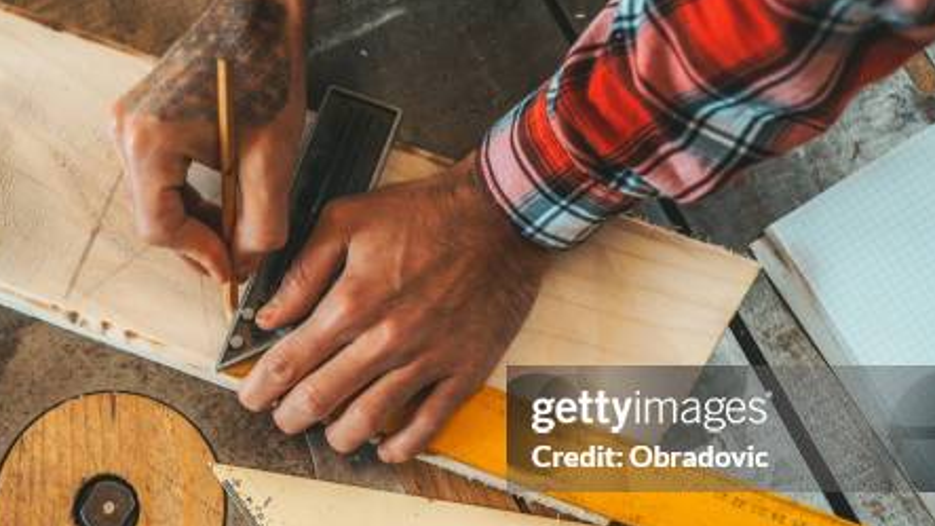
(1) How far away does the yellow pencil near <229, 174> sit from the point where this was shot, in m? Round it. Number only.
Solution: 0.63
